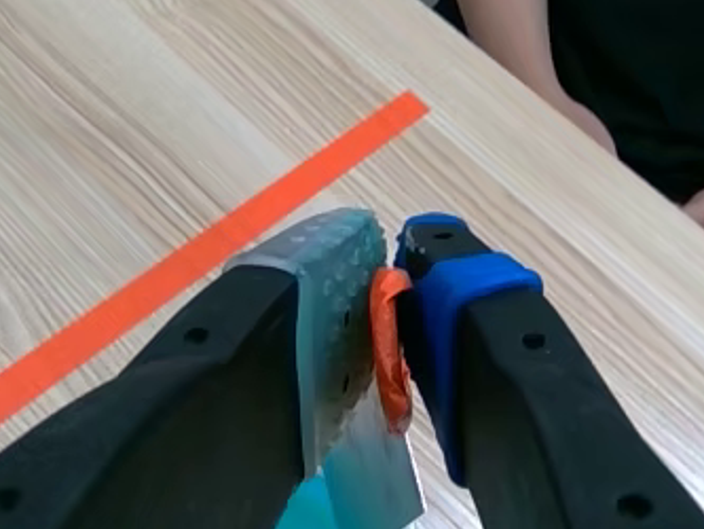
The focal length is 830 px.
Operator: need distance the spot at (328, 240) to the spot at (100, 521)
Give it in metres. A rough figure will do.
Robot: 0.06 metres
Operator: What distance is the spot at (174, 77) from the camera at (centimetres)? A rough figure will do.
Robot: 48 centimetres
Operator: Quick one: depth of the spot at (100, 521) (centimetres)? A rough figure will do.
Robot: 7 centimetres
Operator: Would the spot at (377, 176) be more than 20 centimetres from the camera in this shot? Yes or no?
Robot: yes
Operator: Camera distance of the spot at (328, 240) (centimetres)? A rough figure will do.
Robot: 12 centimetres
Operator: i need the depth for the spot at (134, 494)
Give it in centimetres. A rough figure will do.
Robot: 7 centimetres
